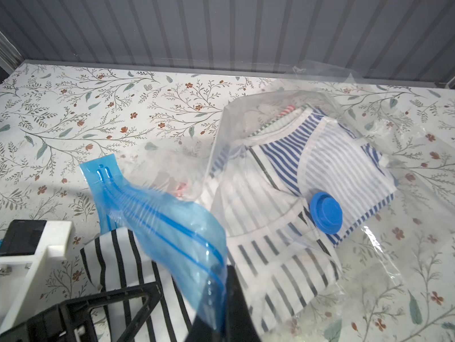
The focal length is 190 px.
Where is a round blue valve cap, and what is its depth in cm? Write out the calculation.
Location: (326, 213)
Opposite edges: (315, 223), (337, 202)
Size in the image = √((337 - 315)² + (223 - 202)²) = 30 px
Physical size ≈ 3.8 cm
Distance = focal length · physical size / size in the image = 190 · 3.8 / 30 = 24.1 cm
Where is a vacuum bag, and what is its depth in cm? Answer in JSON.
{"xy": [421, 189], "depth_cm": 32.7}
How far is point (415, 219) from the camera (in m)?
0.305
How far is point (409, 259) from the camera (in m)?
0.278
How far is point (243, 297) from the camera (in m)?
0.073
